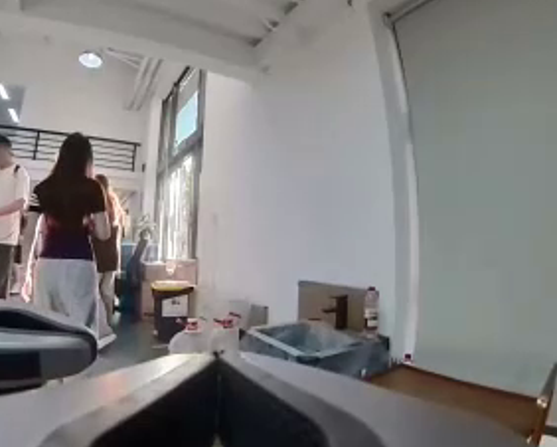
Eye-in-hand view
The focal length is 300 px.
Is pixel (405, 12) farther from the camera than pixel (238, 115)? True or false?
False.
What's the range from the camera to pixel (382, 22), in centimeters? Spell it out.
One hundred sixty-five centimetres.
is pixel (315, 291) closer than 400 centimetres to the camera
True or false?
True.
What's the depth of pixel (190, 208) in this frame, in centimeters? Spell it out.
Four hundred forty-eight centimetres.
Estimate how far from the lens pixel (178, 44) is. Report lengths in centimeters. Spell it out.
One hundred ninety-nine centimetres.
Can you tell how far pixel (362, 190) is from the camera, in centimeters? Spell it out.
One hundred sixty-two centimetres.
